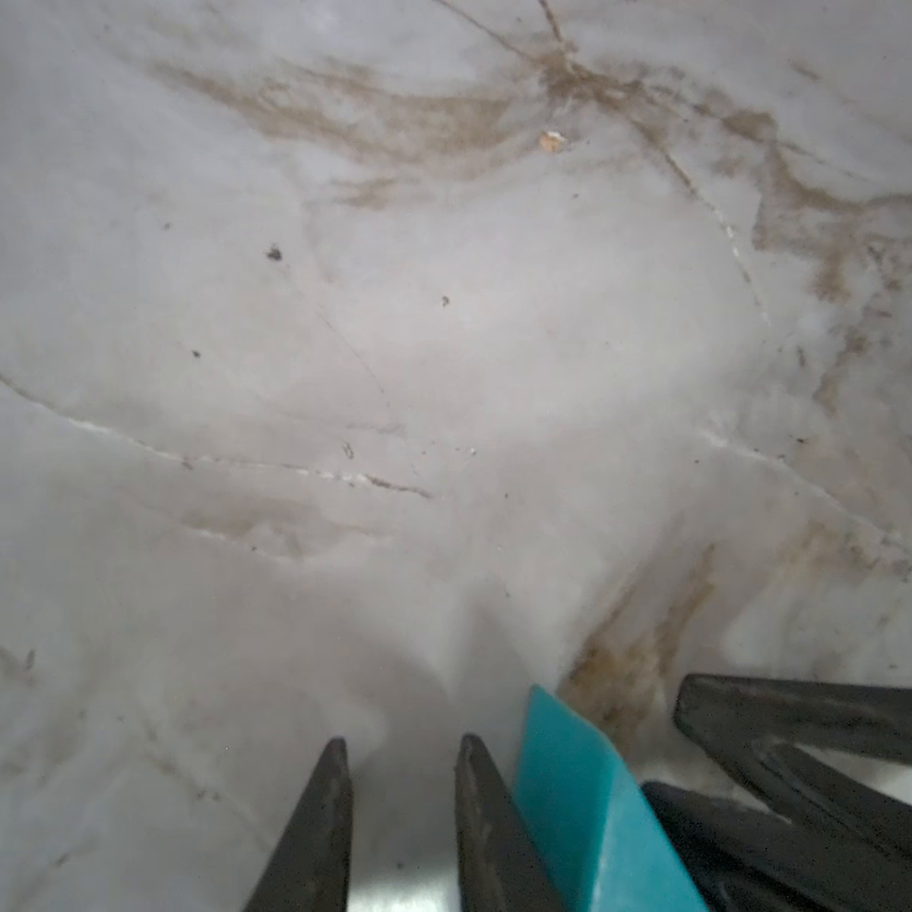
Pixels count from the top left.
<question>Which way, and how far, should the hand shift sideways to be centered on the teal triangular block @ 572,796, in cm? Round it.</question>
<answer>3 cm to the right</answer>
